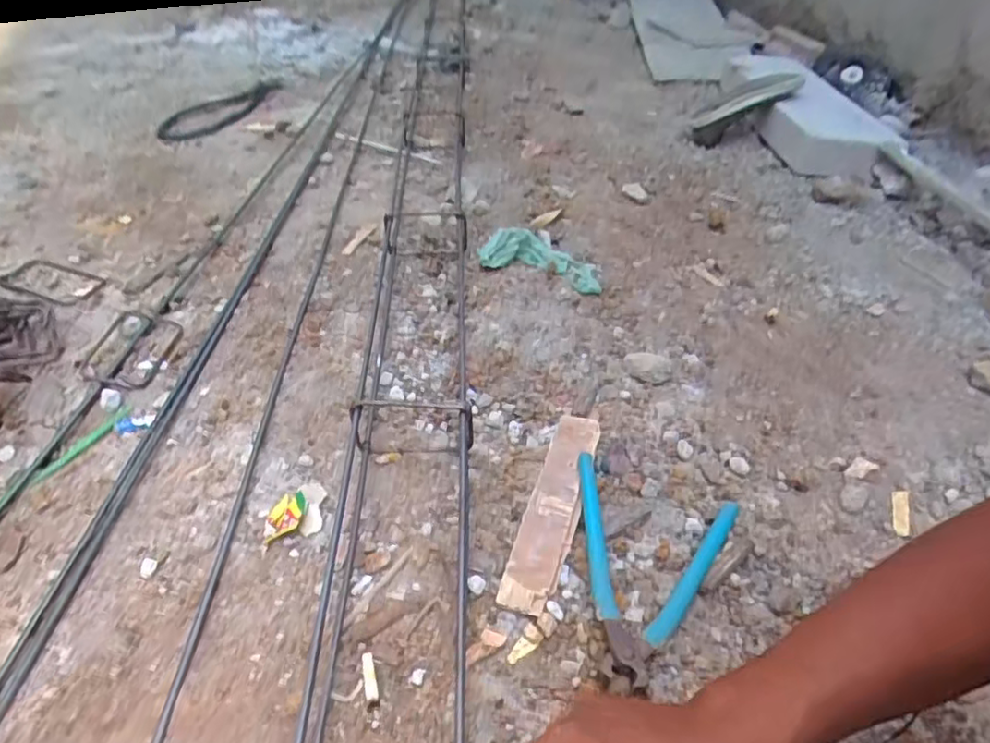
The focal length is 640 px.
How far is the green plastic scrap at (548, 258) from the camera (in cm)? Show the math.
Edges: (478, 252), (600, 284)
Actual size ~ 18.7 cm
Size in pixels = sqrt((600 - 478)**2 + (284 - 252)**2) = 126 px
Depth = focal length * actual size / size in pixels = 640 * 18.7 / 126 = 95.0 cm
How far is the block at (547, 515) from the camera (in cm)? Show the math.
Edges: (586, 417), (518, 612)
Actual size ~ 19.7 cm
Size in pixels = sqrt((586 - 518)**2 + (612 - 417)**2) = 207 px
Depth = focal length * actual size / size in pixels = 640 * 19.7 / 207 = 60.9 cm
